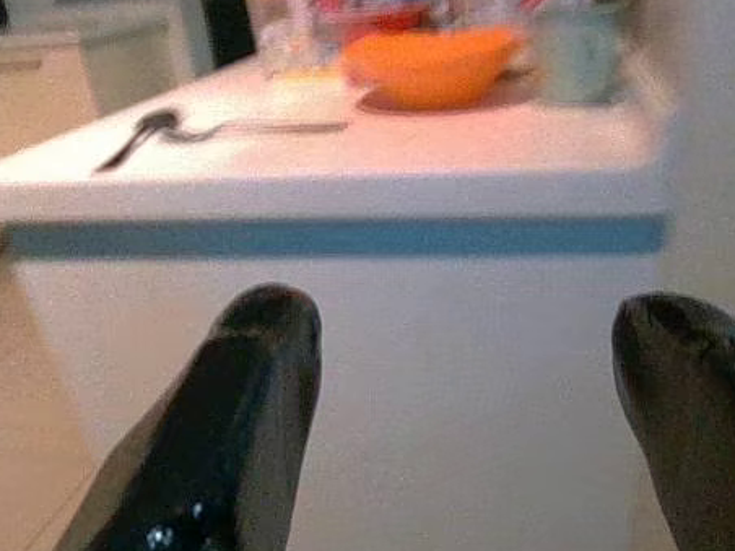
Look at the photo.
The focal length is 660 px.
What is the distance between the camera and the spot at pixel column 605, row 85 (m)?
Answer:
About 0.565 metres from the camera.
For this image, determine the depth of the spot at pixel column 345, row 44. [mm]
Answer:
Close to 758 millimetres.
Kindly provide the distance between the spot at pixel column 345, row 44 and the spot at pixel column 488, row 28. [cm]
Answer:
Looks like 16.8 centimetres.
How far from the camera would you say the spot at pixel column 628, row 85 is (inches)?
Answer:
The spot at pixel column 628, row 85 sits about 21.9 inches away.
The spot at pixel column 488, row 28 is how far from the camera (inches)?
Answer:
The spot at pixel column 488, row 28 sits about 27.2 inches away.
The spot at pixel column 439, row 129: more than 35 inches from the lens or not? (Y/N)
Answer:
N.
